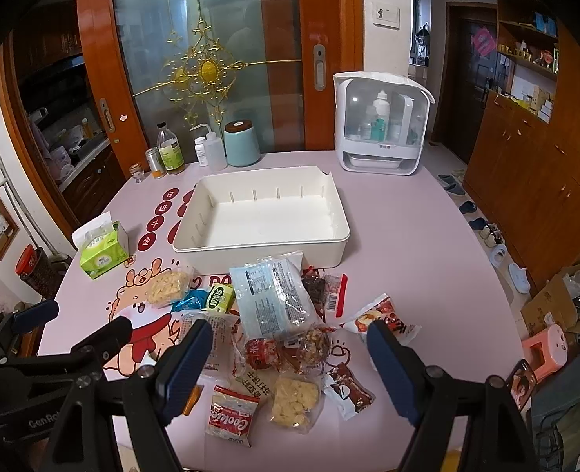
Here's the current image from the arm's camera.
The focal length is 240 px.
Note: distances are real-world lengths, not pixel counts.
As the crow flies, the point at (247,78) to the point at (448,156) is 276.1 centimeters.
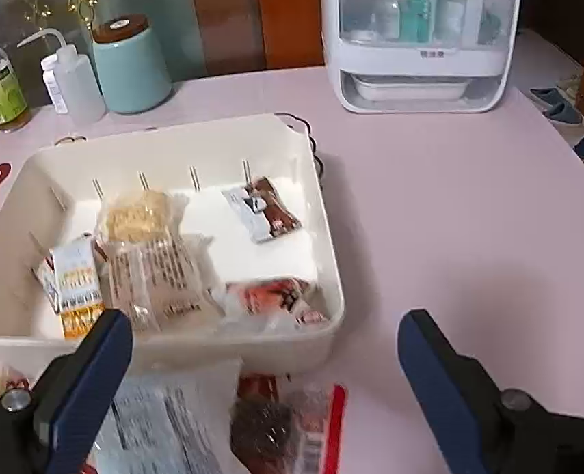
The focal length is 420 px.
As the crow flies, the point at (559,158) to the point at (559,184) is 5.9 centimeters.
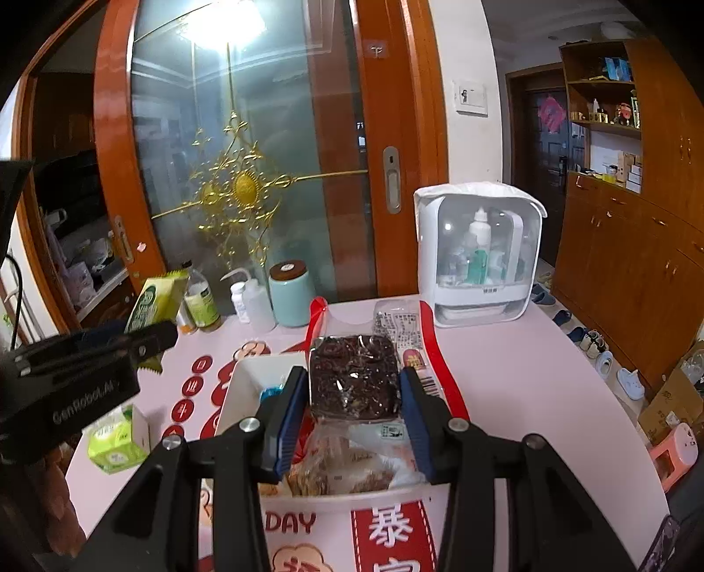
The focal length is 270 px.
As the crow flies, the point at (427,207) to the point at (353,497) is 47.3 centimeters.
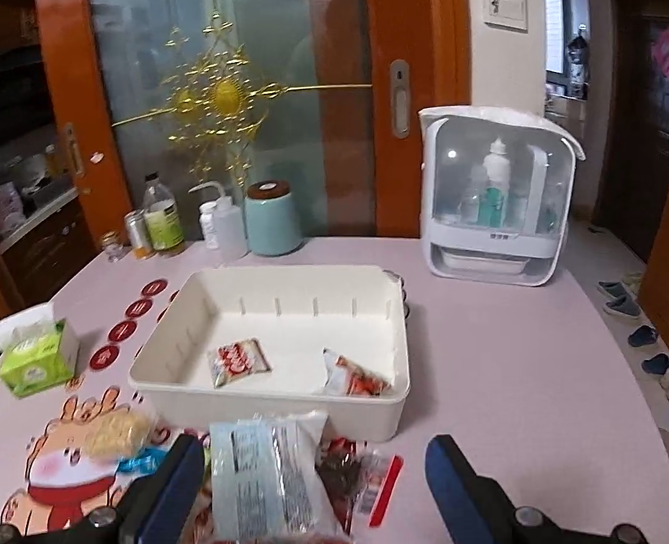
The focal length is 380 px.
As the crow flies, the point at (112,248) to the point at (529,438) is 93.7 centimeters.
